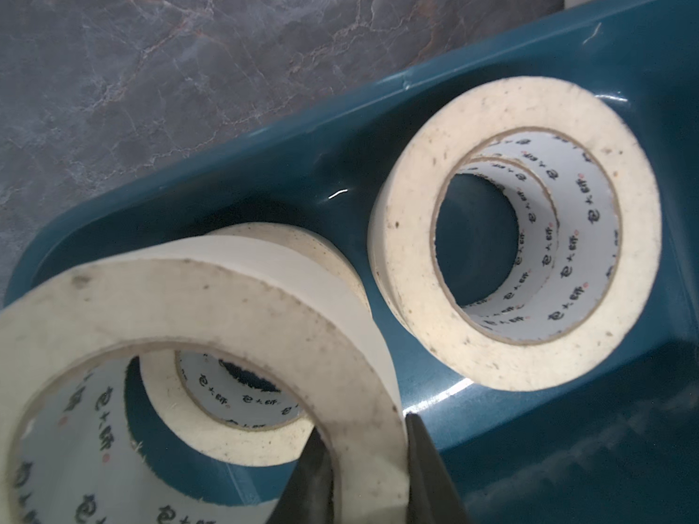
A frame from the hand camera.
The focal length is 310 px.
- Which has the lower depth value, the point at (481,219) or the point at (632,161)?
- the point at (632,161)
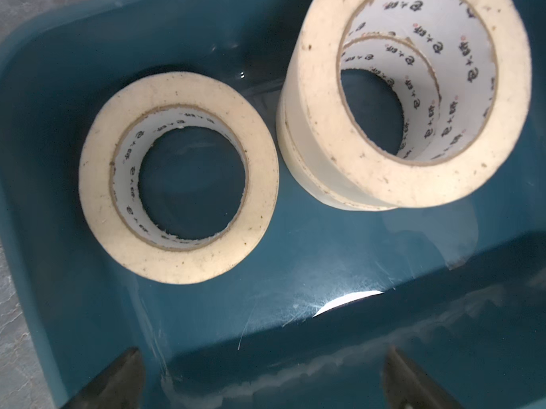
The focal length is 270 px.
- Which has the lower depth value, the point at (459,189) or the point at (214,131)?
- the point at (459,189)
